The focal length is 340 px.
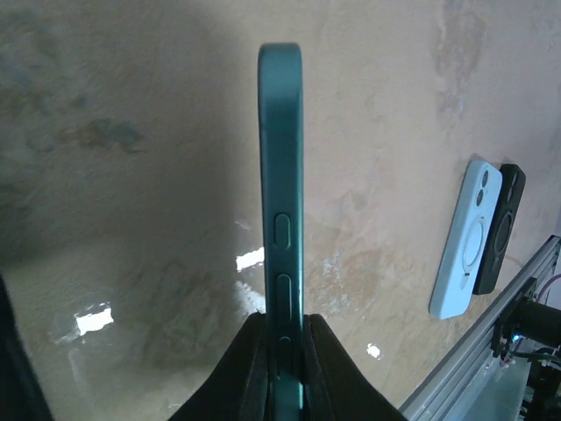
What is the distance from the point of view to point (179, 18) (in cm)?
11.0

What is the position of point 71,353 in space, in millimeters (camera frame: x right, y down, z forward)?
(-68, 46, 110)

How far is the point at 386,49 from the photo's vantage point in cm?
18.8

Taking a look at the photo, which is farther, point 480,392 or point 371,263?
point 480,392

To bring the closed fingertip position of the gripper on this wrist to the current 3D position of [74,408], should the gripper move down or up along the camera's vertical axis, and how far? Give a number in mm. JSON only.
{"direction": "down", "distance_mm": 32}

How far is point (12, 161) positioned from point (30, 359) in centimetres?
5.9

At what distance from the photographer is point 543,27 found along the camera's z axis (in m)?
0.368

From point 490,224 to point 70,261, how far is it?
0.395 meters

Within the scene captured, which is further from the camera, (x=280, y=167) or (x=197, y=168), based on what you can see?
(x=197, y=168)

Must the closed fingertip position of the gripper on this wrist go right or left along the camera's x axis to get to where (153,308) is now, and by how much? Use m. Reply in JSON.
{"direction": "left", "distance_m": 0.049}

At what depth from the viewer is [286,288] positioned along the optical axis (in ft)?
0.231

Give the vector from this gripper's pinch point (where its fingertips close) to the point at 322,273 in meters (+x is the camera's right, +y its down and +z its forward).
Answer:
(0.021, 0.001, 0.096)

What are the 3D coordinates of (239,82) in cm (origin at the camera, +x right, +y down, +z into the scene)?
(-1.6, -4.9, 13.0)

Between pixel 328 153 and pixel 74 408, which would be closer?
pixel 74 408

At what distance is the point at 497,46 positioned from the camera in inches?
11.57

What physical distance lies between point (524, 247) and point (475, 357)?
202 mm

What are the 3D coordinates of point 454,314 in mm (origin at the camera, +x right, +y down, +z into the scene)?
(170, 101, 335)

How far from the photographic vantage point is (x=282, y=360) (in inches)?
3.11

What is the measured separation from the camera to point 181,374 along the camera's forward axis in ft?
0.463

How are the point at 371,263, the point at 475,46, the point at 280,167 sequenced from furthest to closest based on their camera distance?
the point at 475,46 > the point at 371,263 > the point at 280,167

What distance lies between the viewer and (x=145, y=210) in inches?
4.58

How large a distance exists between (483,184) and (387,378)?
0.193m

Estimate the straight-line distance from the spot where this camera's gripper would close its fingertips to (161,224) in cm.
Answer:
5.9

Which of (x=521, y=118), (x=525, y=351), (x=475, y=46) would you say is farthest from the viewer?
(x=525, y=351)

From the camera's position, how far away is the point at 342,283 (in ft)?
0.682

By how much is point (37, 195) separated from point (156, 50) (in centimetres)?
5.6

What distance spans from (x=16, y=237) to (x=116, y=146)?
0.037m
